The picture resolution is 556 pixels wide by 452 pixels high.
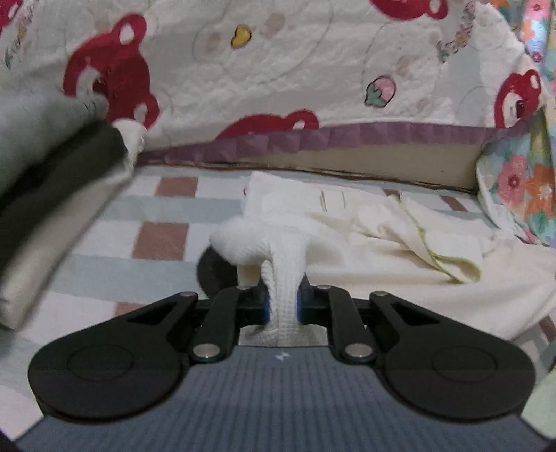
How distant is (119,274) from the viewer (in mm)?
255

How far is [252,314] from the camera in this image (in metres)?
0.095

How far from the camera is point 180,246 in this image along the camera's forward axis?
12.21 inches

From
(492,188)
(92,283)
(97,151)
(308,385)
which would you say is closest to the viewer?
(308,385)

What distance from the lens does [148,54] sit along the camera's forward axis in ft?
1.090

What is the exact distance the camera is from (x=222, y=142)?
461 mm

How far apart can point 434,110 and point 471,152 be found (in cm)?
20.3

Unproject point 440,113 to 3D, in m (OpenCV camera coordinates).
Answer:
(0.351, -0.241, 0.456)

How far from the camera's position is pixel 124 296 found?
23.6 centimetres

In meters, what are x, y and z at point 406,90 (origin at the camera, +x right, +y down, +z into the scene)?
(0.252, -0.265, 0.428)

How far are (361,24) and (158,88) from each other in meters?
0.368

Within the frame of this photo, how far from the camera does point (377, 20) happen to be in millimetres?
327

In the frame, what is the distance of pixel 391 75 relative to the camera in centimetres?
40.6

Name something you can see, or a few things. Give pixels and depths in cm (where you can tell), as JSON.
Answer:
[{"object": "bear-print quilt", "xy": [278, 70], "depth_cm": 37.6}, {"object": "cream waffle-knit garment", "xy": [382, 250]}]

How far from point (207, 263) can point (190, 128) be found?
0.266 meters

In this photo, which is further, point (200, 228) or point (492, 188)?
point (492, 188)

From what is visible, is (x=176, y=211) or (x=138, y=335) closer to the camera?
(x=138, y=335)

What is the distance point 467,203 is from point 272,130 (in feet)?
1.773
